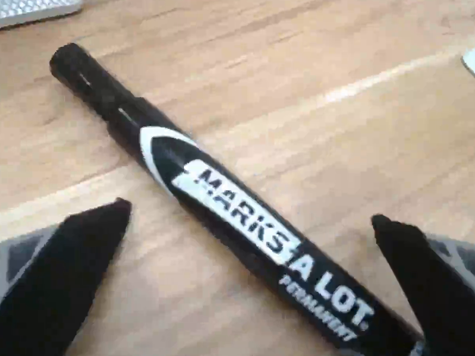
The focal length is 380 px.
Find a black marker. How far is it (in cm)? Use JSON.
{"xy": [370, 335], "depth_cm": 9.1}
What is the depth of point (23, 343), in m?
0.066
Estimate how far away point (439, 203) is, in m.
0.140
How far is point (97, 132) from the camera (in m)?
0.133
